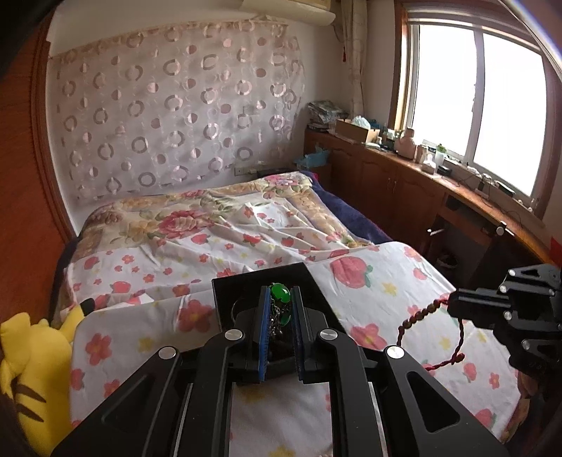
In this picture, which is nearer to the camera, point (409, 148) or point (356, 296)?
point (356, 296)

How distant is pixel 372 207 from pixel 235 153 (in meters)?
1.295

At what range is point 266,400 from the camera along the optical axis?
0.626 feet

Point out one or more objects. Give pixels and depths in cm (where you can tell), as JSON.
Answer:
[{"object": "yellow plush toy", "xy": [32, 362]}, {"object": "green pendant", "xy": [280, 294], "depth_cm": 12.5}]

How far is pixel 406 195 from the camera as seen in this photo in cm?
125.6

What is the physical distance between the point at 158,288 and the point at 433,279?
685mm

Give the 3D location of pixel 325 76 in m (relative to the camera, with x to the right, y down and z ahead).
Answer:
(0.457, -1.675, 1.735)

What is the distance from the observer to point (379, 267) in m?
0.377

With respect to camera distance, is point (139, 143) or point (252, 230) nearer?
point (252, 230)

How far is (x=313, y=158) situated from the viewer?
175.3cm

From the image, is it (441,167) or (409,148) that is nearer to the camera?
(441,167)

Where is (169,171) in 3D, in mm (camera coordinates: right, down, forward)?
(-977, -594, 1660)

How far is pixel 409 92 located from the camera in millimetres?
1344

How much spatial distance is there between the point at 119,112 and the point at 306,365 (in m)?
1.989

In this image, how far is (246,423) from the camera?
0.166m

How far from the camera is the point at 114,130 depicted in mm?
1194

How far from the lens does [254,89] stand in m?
1.562

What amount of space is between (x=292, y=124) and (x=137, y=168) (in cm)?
150.6
